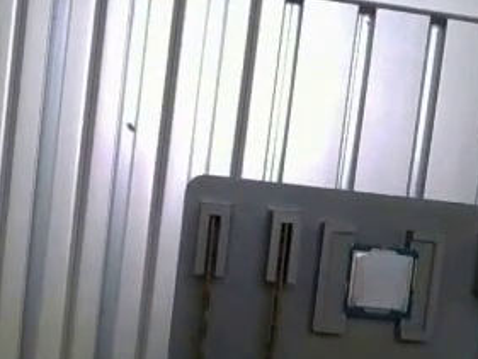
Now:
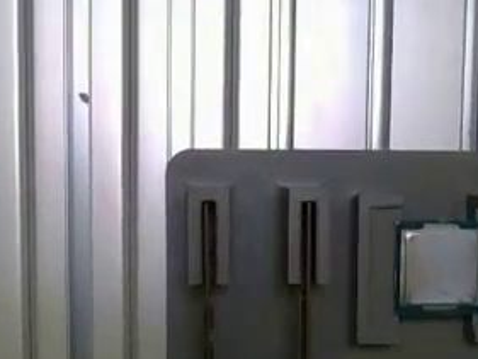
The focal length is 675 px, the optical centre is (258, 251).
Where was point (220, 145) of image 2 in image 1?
[227, 174]
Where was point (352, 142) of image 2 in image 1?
[326, 181]
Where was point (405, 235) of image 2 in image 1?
[356, 255]
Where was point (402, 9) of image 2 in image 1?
[373, 87]
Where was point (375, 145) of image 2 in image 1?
[343, 186]
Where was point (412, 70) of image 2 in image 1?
[376, 133]
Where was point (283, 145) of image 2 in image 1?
[274, 179]
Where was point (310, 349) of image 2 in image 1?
[278, 332]
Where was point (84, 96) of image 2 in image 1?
[130, 126]
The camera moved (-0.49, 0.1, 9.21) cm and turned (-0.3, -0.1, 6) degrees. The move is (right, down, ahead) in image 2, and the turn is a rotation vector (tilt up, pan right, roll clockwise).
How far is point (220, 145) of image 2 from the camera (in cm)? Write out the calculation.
Same point in image 1: (227, 174)
Lens distortion: small
Corrected for the turn = (227, 174) rotated by (0.3, 0.1, -6) degrees = (220, 174)
Shift in y = 174 - 145 = 29 px
Pixels from centre = 174 - 251 = -77 px
Depth = (focal length * move down - pixels from centre * move ahead) / shift = (675 * 0.1 - (-77) * 9.21) / 29 = (67.5 - (-709.17)) / 29 = 776.67 / 29 = 26.8 cm
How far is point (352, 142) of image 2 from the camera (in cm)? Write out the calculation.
Same point in image 1: (326, 181)
Lens distortion: small
Corrected for the turn = (326, 181) rotated by (0.3, 0.1, -6) degrees = (319, 171)
Shift in x = 319 - 352 = -33 px
Pixels from centre = 319 - 258 = 61 px
Depth = (focal length * move right - pixels from centre * move ahead) / shift = (675 * (-0.49) - 61 * 9.21) / (-33) = (-330.75 - 561.81) / (-33) = -892.56 / (-33) = 27.0 cm
